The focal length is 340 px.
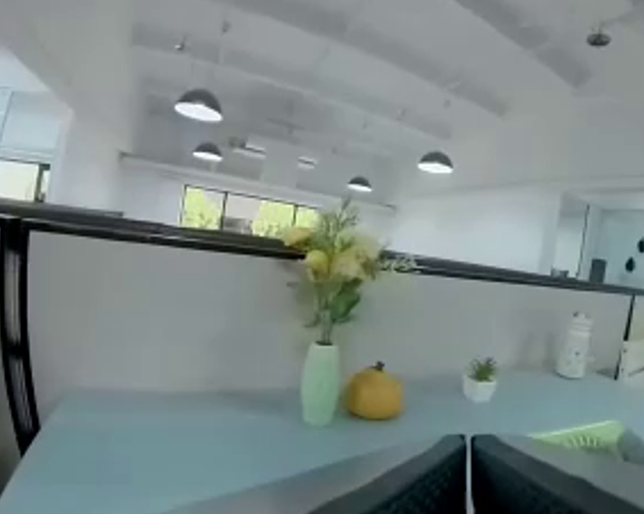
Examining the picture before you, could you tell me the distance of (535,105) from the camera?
4105 mm

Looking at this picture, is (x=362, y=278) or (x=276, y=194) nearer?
(x=362, y=278)

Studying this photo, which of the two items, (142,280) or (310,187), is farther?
(310,187)

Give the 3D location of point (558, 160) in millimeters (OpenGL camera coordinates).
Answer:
(2997, 1354, -3675)

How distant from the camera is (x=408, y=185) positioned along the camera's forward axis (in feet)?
19.178

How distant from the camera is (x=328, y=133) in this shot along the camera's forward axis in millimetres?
5831

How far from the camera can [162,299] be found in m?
0.563

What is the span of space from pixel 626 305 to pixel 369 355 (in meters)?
1.147

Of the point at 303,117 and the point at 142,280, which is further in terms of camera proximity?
the point at 303,117

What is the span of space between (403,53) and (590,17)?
2.310m

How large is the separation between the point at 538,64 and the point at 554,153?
1215 millimetres

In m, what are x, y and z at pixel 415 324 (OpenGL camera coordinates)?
(0.188, -0.142, -0.694)

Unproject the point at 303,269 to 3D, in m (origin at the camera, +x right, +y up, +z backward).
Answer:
(-0.032, -0.021, -0.619)

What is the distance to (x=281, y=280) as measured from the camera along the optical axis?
2.006 feet

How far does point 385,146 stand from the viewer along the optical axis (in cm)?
589.7

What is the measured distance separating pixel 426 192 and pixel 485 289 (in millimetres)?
5229

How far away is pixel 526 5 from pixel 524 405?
3.837 meters

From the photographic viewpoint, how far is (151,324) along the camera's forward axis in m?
0.560

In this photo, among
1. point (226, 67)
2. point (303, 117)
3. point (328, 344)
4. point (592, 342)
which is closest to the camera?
point (328, 344)

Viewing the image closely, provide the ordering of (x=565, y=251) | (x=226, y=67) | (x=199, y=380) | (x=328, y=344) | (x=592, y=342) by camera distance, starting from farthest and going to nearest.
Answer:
1. (x=226, y=67)
2. (x=565, y=251)
3. (x=592, y=342)
4. (x=199, y=380)
5. (x=328, y=344)

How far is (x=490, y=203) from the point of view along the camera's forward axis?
4.780 m

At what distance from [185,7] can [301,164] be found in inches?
113.51

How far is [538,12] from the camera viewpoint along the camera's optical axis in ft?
8.533
